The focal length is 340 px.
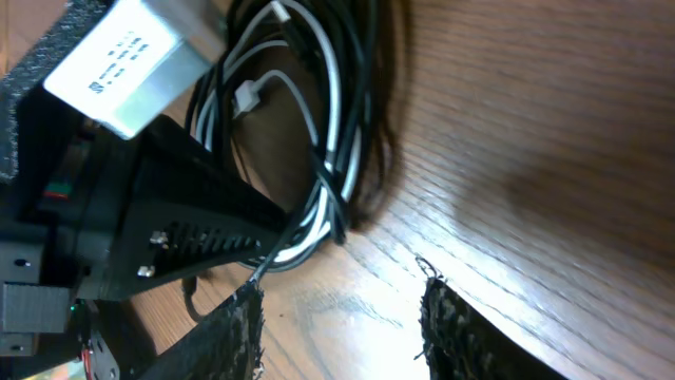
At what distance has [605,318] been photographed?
107 mm

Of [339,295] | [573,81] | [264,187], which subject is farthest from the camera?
[264,187]

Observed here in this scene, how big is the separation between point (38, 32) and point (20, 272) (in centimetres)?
58.5

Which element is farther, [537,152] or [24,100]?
[537,152]

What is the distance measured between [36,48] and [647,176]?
0.165 metres

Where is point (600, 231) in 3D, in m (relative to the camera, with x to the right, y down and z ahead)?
(0.084, 0.014, 0.106)

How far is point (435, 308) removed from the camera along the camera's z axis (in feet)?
0.268

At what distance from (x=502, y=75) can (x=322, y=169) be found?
3.01 inches

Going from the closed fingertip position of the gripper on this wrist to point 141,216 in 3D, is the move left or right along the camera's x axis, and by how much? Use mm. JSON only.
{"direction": "left", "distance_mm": 67}

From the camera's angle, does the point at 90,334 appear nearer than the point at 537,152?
No

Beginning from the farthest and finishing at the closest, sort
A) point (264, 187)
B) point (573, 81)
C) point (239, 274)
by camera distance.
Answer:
1. point (239, 274)
2. point (264, 187)
3. point (573, 81)

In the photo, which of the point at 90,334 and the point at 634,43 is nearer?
the point at 634,43

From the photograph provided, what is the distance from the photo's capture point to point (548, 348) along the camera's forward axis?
11.7cm

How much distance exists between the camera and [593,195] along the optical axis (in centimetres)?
10.7

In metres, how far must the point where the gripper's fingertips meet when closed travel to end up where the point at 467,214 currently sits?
0.068

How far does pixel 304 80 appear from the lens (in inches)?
7.04

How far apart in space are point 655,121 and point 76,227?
0.172m

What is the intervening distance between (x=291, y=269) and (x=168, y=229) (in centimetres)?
7.8

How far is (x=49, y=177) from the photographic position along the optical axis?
10.3 centimetres

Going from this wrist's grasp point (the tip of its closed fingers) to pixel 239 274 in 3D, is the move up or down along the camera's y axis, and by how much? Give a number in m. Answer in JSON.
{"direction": "down", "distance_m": 0.022}

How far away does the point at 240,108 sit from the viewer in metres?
0.208

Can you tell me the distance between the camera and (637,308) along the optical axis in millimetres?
102

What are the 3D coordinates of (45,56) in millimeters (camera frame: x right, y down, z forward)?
(-69, -31, 80)

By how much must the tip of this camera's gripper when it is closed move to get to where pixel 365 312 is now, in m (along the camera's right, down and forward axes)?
(0.015, 0.025, 0.069)

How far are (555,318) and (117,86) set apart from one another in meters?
0.151

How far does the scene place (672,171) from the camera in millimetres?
96

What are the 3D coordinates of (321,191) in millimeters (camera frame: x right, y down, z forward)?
(-6, 1, 154)
